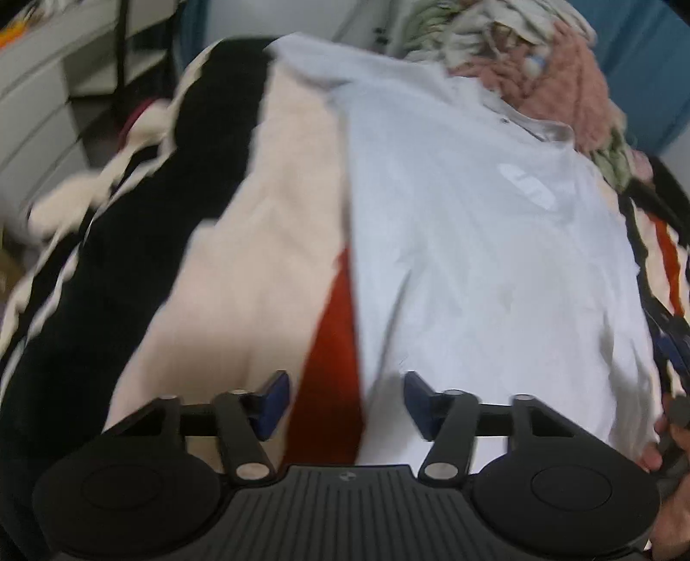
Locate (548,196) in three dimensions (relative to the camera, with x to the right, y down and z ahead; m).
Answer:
(0.289, -0.154, 0.385)

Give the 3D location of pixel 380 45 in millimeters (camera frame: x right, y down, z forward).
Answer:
(129, -1068, 1023)

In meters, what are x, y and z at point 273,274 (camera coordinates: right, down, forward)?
(-0.050, -0.019, 0.207)

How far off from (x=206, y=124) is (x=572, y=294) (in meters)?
0.415

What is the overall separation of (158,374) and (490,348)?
23.7cm

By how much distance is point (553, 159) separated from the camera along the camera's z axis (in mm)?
444

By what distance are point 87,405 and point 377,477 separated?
173mm

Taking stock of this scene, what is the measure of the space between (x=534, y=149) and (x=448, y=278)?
39.1 centimetres

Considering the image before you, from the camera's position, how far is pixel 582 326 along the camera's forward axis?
277mm

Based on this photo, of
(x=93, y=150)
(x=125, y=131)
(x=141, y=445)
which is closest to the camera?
(x=141, y=445)

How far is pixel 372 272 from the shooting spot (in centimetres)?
22.5

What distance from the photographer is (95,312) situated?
0.516ft

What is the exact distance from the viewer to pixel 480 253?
283 mm

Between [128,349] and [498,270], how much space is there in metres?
0.302

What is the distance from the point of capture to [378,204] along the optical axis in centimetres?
25.2

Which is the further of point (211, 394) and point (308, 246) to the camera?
point (308, 246)

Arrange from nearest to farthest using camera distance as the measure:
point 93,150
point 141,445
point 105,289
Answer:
point 141,445
point 105,289
point 93,150

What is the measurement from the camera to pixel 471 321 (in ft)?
0.809

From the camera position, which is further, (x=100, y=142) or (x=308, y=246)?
(x=100, y=142)

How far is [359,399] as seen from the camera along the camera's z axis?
18.9 centimetres

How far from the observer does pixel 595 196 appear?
0.423m

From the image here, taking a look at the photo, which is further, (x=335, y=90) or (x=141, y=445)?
(x=335, y=90)

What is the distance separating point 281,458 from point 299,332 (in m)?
0.077
